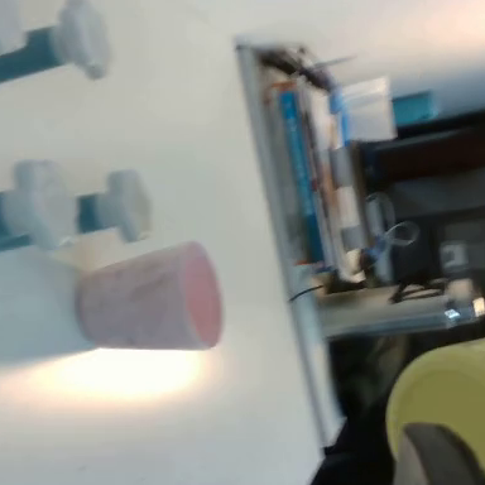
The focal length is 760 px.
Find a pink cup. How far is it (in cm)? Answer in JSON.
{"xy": [154, 299], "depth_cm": 51.4}
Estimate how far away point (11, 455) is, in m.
0.467
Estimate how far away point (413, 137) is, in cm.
243.2
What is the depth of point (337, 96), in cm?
133.1
